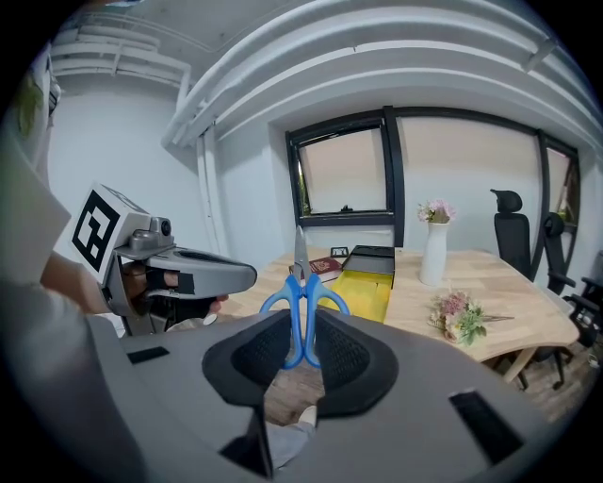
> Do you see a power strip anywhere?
no
> Give a pixel on the yellow tray, and its distance along the optical axis in centimetres.
(x=363, y=290), 48.5cm
